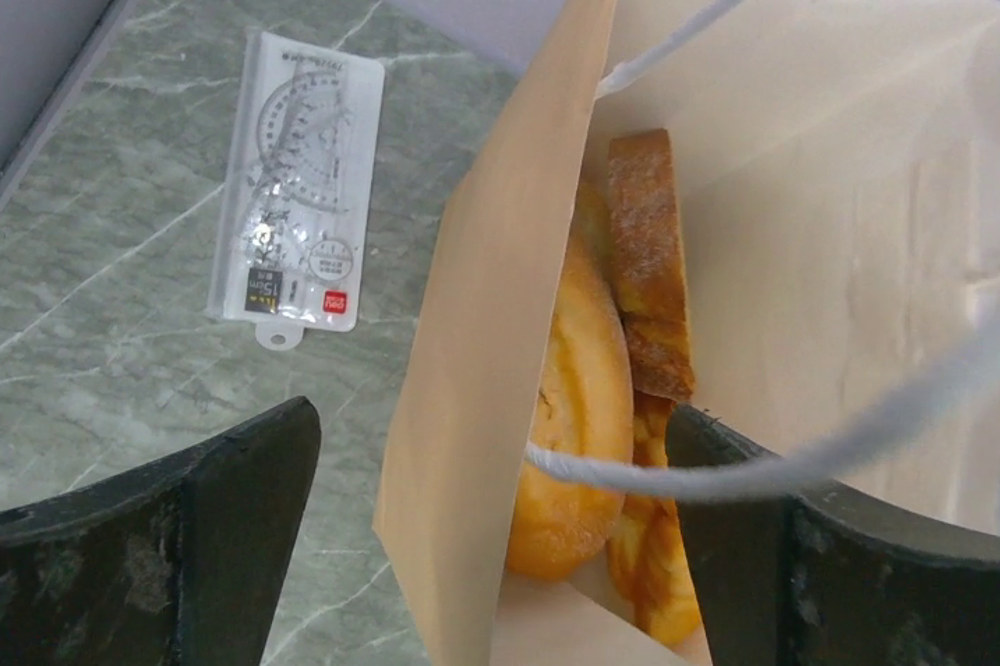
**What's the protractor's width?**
82mm.

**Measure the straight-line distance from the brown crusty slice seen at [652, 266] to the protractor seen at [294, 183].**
241mm.

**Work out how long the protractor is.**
189mm.

